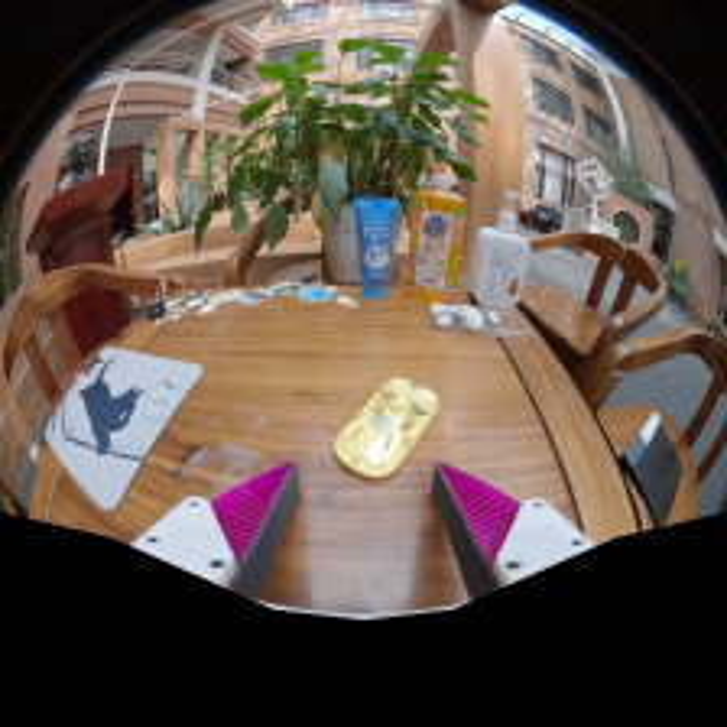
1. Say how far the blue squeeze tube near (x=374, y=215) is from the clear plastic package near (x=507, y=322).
Looks like 0.254 m.
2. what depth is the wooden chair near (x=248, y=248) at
That's 0.789 m.
